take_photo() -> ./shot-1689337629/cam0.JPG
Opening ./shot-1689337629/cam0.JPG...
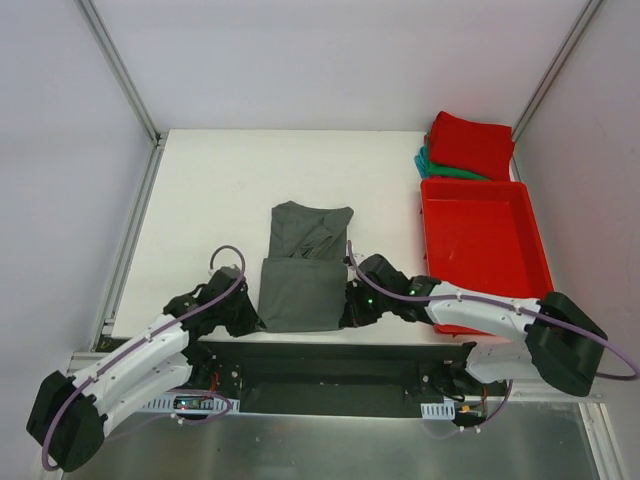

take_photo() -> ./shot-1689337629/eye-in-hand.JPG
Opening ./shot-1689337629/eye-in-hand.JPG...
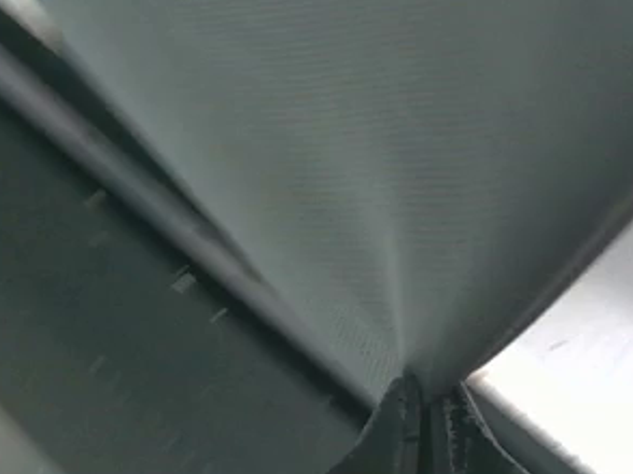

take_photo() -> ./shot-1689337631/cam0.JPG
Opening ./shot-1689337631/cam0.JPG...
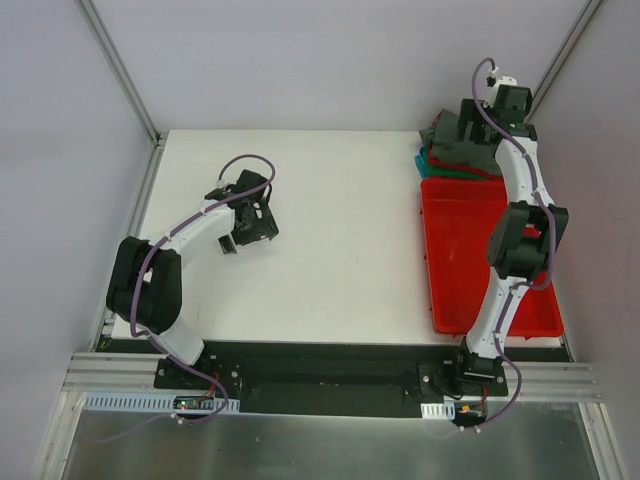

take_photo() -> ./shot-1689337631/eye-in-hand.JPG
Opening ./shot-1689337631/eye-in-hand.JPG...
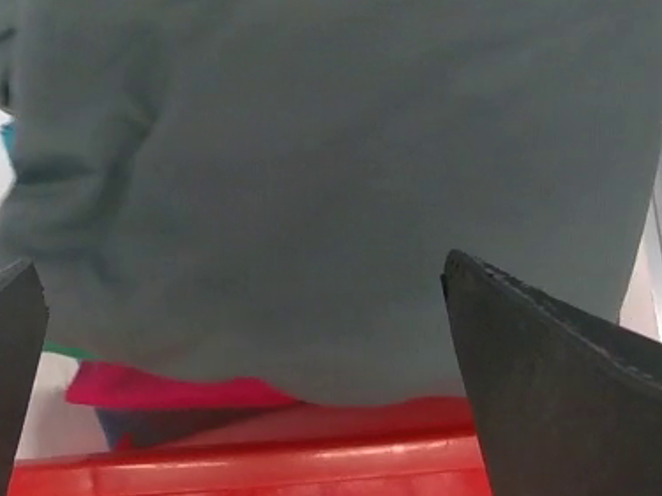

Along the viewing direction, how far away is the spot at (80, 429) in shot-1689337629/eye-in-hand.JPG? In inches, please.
12.2 inches.
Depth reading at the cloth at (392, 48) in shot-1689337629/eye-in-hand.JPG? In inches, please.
7.0 inches.
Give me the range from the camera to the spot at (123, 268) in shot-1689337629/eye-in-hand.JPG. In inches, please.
10.4 inches.
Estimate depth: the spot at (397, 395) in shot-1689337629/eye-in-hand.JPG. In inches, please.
5.1 inches.
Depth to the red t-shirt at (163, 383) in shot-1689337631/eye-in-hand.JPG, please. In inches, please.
11.1 inches.
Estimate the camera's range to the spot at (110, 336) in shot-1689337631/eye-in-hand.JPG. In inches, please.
9.7 inches.
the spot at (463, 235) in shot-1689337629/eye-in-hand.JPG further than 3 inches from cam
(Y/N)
Y.
